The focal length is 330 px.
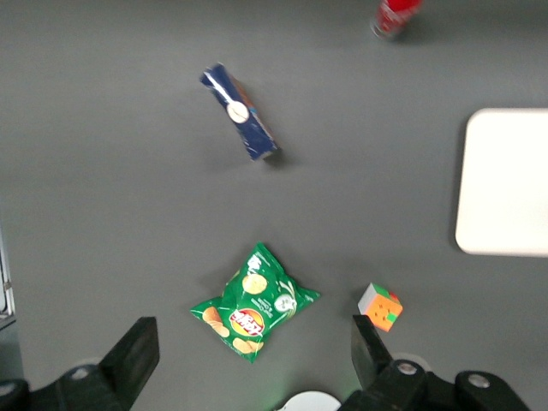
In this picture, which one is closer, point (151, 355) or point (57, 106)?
point (151, 355)

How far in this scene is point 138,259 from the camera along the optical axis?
0.644 metres

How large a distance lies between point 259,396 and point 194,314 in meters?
0.236

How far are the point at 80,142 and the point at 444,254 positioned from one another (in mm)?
701

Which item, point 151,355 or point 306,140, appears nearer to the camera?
point 151,355

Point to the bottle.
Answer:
(396, 14)

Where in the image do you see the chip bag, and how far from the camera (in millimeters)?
(255, 303), 594 millimeters

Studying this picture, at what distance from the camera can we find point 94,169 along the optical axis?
2.011ft

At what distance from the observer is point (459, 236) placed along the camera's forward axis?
1.981 ft

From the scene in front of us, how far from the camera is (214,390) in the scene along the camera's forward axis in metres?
0.698

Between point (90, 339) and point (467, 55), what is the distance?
34.95 inches

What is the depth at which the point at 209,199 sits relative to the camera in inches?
24.25

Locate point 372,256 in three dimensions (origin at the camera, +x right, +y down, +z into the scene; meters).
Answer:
(0.180, 0.087, 0.624)

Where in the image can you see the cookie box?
(241,112)

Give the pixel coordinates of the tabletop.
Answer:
(102, 171)

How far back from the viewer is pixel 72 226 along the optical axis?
0.640 meters

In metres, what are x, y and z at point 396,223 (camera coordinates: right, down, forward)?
(0.219, 0.026, 0.608)

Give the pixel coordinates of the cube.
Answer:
[379,306]

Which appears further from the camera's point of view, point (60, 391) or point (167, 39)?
point (167, 39)

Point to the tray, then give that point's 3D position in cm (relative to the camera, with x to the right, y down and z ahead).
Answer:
(506, 181), at (40.5, -4.9, 58.0)

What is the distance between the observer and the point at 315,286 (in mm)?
644

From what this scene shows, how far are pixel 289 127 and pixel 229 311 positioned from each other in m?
0.349

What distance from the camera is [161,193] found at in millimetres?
615
